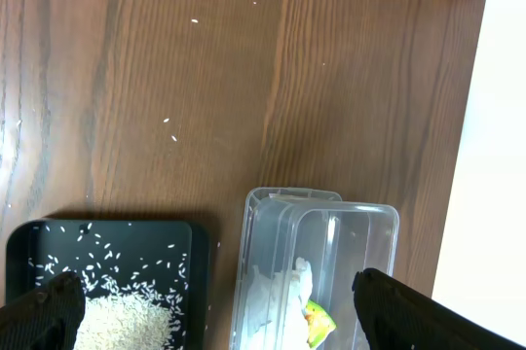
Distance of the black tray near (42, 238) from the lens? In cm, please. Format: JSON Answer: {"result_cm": 31.6}
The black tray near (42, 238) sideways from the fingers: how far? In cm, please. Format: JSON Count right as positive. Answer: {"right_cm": -17.5}
